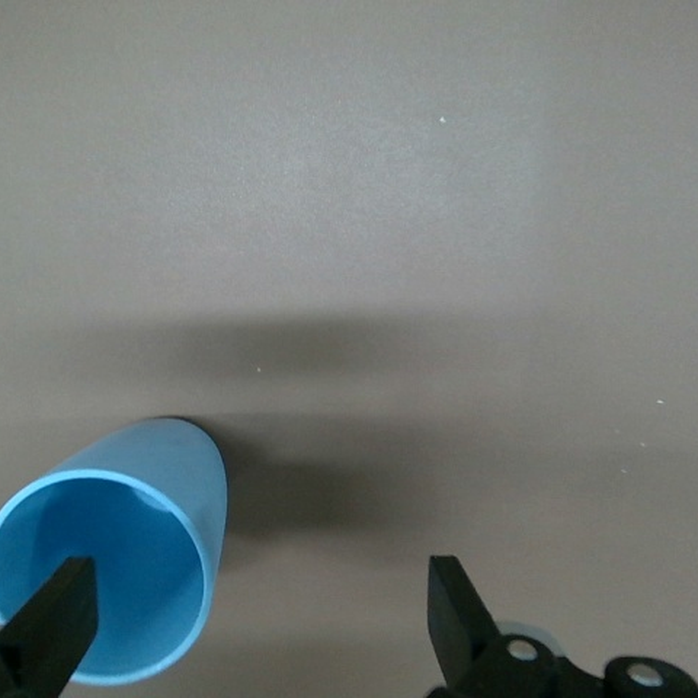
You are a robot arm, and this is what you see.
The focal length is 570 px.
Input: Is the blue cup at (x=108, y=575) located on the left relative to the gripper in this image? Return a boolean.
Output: true
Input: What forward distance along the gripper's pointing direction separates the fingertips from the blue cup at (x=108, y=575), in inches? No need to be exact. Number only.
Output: 3
